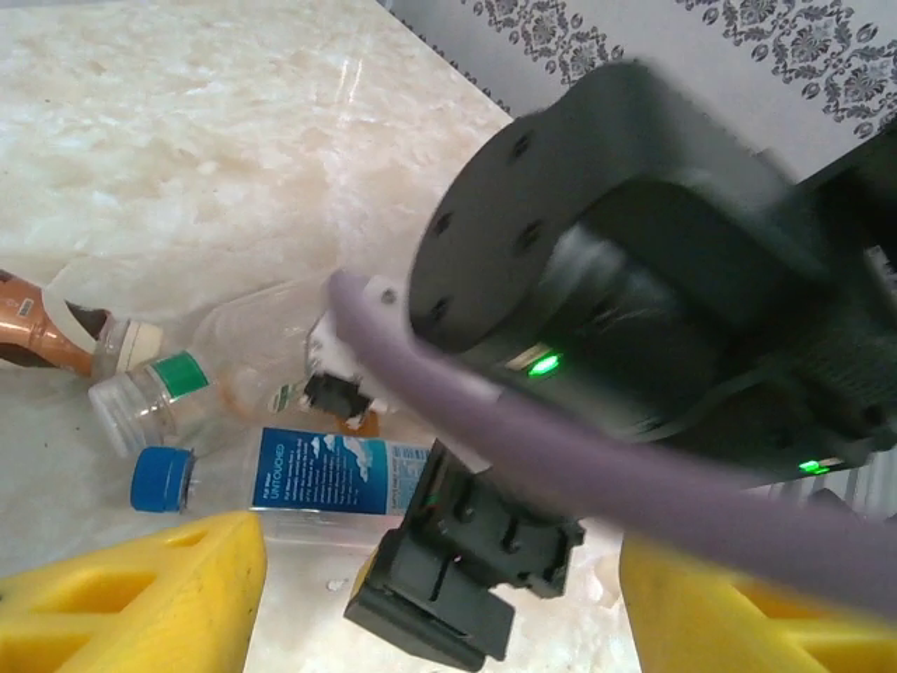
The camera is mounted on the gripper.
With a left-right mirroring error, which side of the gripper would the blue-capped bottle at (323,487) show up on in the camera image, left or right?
Right.
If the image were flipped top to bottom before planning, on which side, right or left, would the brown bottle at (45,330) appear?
Left.
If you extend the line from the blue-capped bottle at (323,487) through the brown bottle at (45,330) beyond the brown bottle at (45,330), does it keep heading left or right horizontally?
Left.
